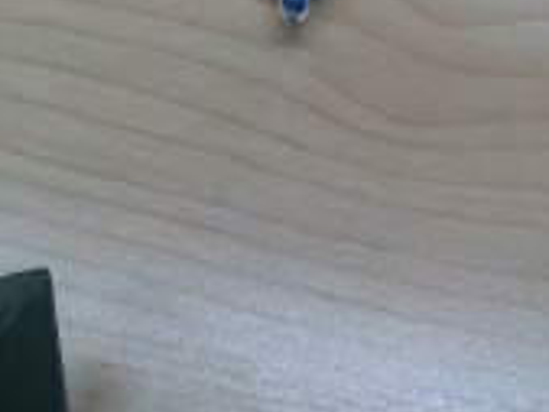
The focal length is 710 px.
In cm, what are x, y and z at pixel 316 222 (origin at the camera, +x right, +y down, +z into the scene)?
(0.7, 0.3, 11.4)

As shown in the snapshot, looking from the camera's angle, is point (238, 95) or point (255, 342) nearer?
point (255, 342)

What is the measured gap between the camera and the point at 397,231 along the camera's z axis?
0.113 metres

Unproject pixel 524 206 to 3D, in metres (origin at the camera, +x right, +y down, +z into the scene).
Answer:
(0.041, 0.000, 0.114)

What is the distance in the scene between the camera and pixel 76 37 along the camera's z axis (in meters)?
0.138

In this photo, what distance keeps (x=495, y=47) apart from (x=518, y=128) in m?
0.019

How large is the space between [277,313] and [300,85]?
0.044 meters

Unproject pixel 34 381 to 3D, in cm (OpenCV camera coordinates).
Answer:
(-2.6, 1.9, 7.8)

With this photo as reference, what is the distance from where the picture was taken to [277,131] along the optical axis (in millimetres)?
124

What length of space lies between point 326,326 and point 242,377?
0.58 inches

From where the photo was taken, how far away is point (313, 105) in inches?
4.99

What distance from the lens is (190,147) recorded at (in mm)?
123

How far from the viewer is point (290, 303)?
0.352 ft

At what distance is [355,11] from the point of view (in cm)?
13.8

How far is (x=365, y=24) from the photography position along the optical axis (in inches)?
5.36

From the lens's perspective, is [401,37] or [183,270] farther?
[401,37]

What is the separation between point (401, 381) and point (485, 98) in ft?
0.180

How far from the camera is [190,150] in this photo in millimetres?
123

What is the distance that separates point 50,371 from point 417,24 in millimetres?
93

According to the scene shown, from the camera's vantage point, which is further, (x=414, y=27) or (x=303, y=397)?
(x=414, y=27)

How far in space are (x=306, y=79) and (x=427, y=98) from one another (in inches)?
0.86
